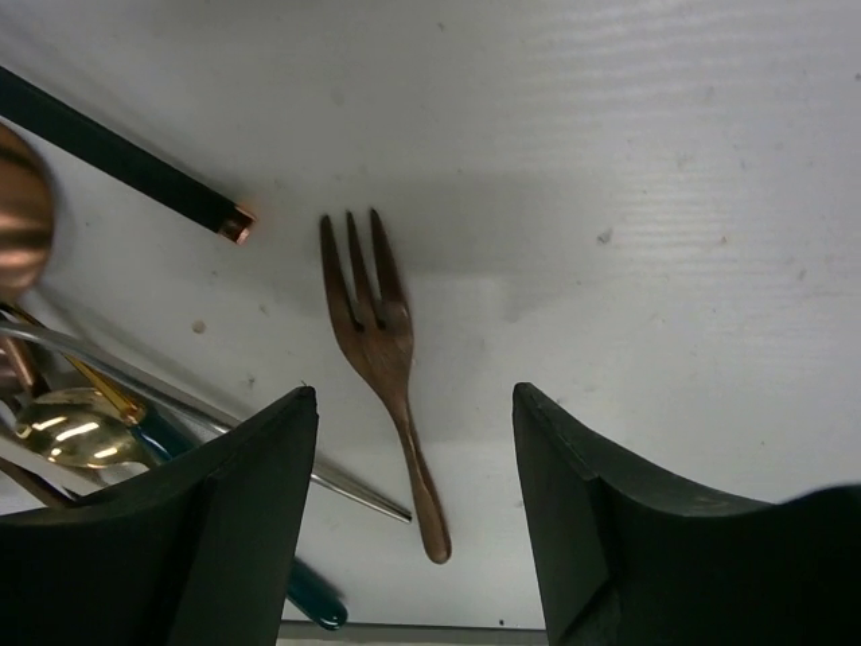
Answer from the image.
Q1. Before grasping the dark teal handle at <312, 595>, should you move the gripper right?
A1. no

